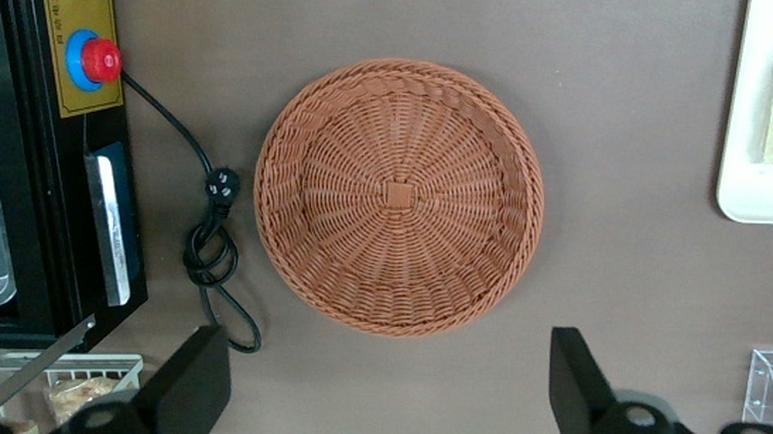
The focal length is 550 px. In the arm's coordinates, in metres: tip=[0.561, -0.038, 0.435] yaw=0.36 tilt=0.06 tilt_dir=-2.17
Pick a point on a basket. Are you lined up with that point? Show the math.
Basket: at (400, 192)
Spot straight below the gripper: (439, 129)
Gap right in the picture ~ -0.042 m
Gap up in the picture ~ -0.069 m
Picture right, in the arm's axes = (cos(yaw), sin(yaw)) = (cos(0.36), sin(0.36)) = (0.936, 0.352)
Picture up, in the arm's axes = (-sin(yaw), cos(yaw)) = (-0.352, 0.936)
Move = gap right * picture right + gap up * picture up = -0.042 * (0.936, 0.352) + (-0.069) * (-0.352, 0.936) = (-0.015, -0.079) m
New position = tip + move = (0.561, -0.038) + (-0.015, -0.079) = (0.546, -0.117) m
Length of the move = sqrt((-0.015)**2 + (-0.079)**2) = 0.080 m
Lined up (within 0.02 m)? 0.080 >= 0.02, so no
